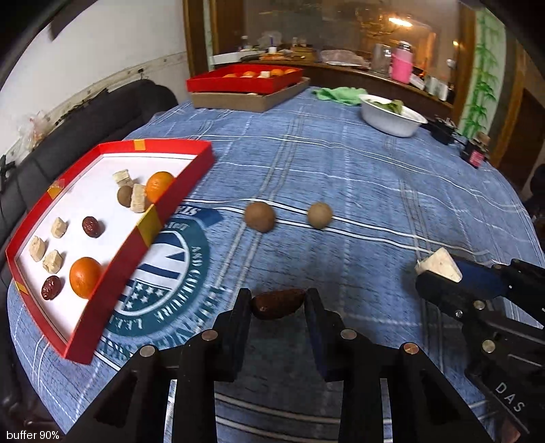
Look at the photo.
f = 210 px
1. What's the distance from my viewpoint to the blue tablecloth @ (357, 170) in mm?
227 millimeters
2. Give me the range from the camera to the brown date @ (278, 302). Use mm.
110 millimeters
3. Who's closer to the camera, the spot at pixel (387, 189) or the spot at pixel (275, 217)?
the spot at pixel (275, 217)
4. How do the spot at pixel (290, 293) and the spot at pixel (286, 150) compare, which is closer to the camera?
the spot at pixel (290, 293)
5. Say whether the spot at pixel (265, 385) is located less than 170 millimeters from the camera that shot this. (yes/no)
yes
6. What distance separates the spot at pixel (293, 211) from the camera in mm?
182 millimeters
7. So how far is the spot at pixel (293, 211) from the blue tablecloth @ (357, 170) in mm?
111 millimeters
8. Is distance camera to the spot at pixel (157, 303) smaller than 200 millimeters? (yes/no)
yes
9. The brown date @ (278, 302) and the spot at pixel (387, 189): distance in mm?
184 millimeters
